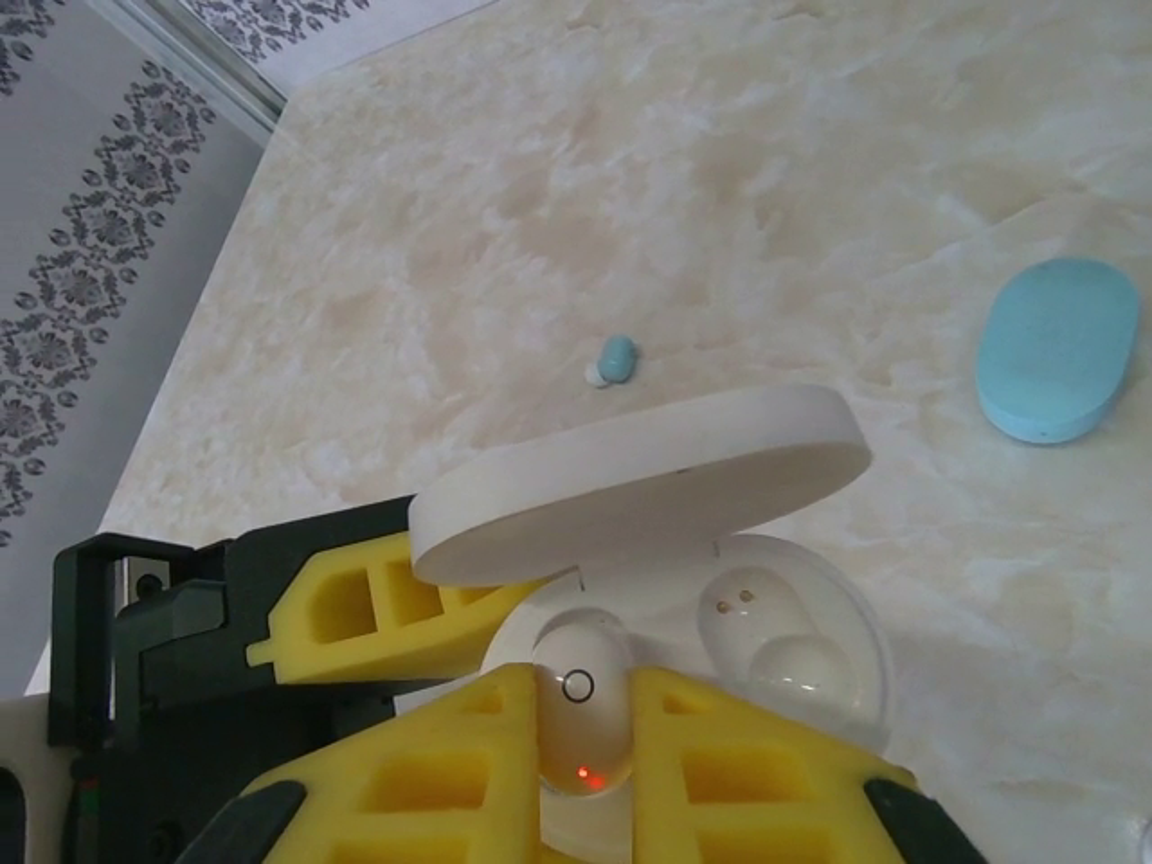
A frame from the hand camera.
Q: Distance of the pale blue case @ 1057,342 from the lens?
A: ~219 millimetres
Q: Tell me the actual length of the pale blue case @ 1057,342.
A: ~61 millimetres
